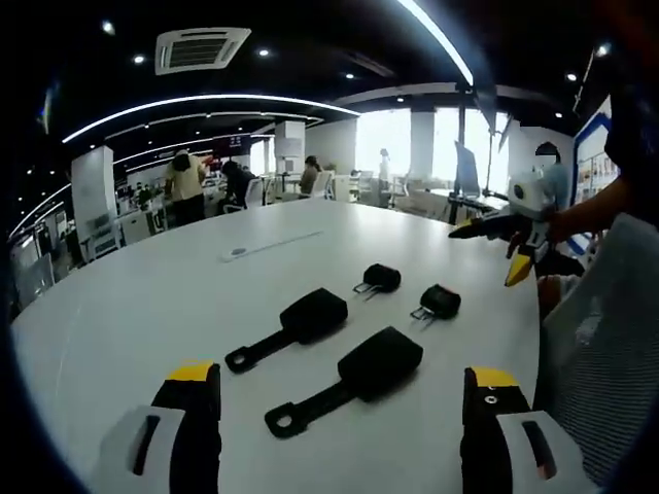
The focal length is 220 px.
Between the point at (399, 415) and the point at (384, 115), the one closer to the camera is the point at (399, 415).
When the point at (334, 420) and the point at (175, 378) are compared by camera distance, the farther is the point at (334, 420).
The range from the camera to the point at (312, 425) is 6 inches.
The estimated depth of the point at (501, 305) from the camera is 11 inches.
